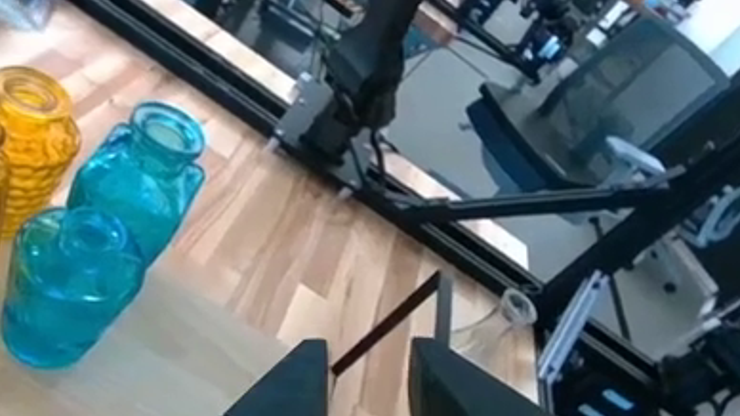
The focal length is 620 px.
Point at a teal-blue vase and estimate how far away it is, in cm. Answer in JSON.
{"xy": [140, 178], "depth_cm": 36.2}
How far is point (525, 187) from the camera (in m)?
2.373
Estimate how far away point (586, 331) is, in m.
0.876
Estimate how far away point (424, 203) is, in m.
0.808
